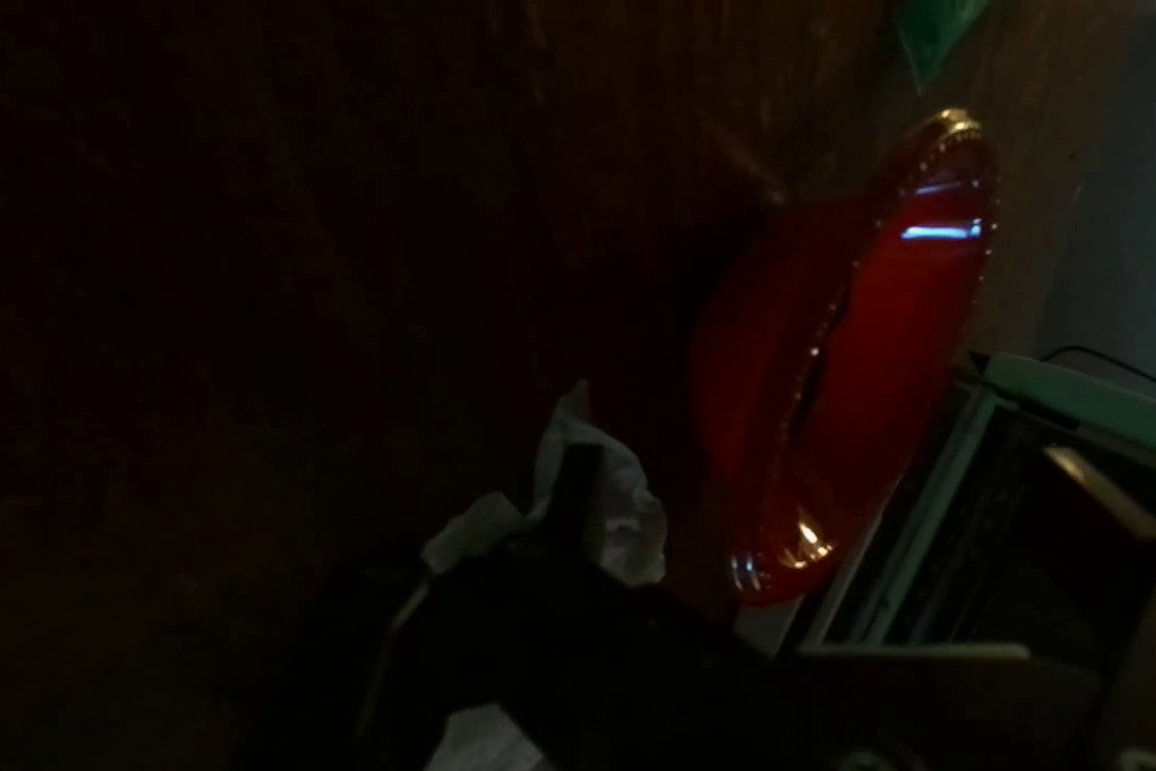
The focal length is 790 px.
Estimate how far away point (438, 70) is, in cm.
12.2
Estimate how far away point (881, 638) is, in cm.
48.7
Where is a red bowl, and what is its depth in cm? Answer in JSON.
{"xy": [821, 413], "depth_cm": 27.7}
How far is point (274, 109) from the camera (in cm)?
10.4
